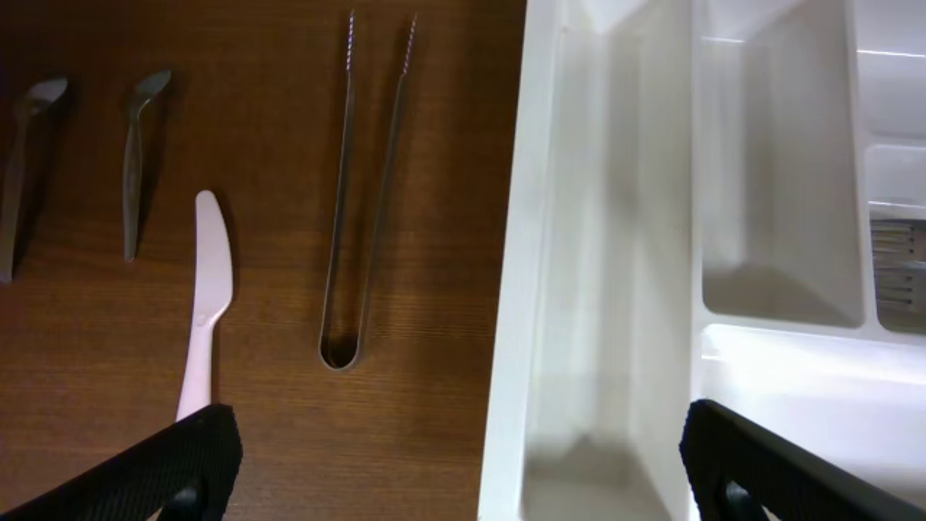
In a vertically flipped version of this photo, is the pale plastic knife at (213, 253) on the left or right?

left

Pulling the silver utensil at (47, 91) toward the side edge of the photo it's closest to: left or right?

left

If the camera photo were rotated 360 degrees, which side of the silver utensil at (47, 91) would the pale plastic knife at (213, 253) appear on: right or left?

right

